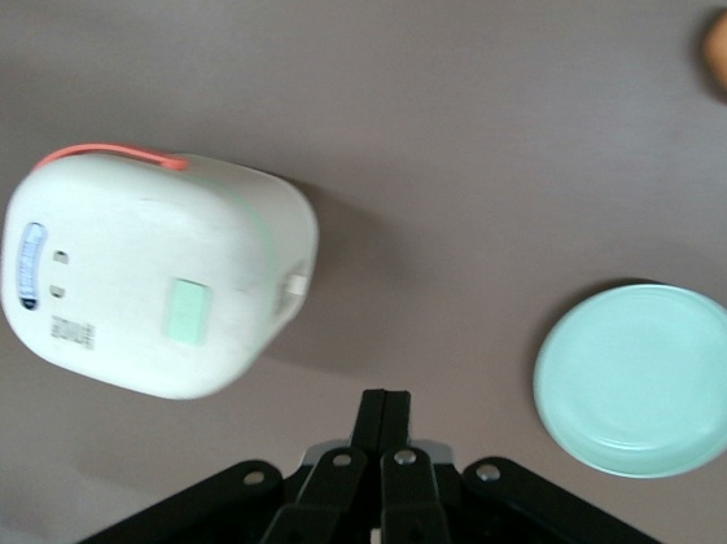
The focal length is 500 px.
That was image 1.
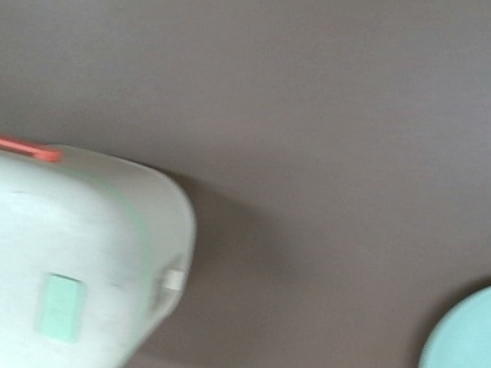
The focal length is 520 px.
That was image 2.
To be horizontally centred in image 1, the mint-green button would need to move right.
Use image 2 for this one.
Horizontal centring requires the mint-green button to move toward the right.
